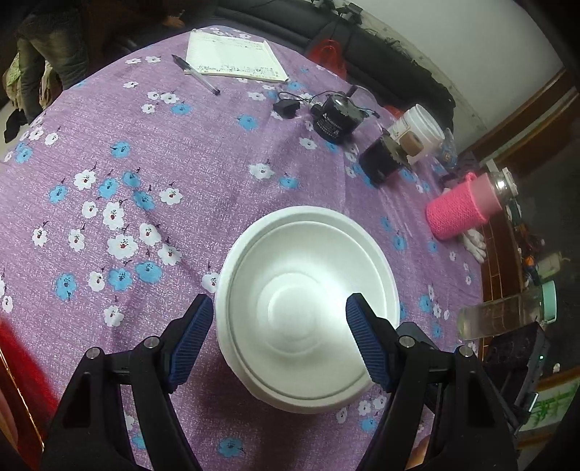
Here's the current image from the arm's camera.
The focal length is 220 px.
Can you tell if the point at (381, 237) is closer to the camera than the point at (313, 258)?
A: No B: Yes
A
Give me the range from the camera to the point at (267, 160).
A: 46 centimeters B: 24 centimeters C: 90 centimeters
B
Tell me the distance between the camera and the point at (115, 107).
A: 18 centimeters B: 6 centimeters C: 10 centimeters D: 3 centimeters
A
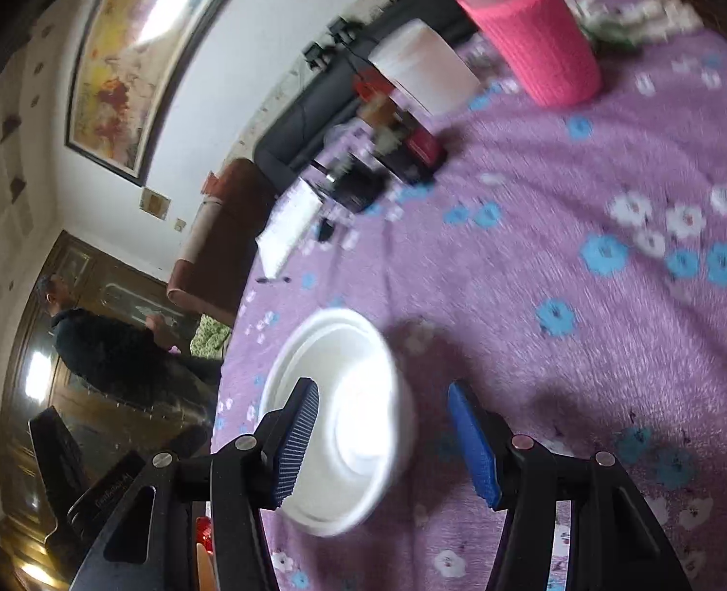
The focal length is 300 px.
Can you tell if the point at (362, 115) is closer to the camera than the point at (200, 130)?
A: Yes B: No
A
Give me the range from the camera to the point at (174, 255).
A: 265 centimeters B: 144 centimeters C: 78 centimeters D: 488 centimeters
A
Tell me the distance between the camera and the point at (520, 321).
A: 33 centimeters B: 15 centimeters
B
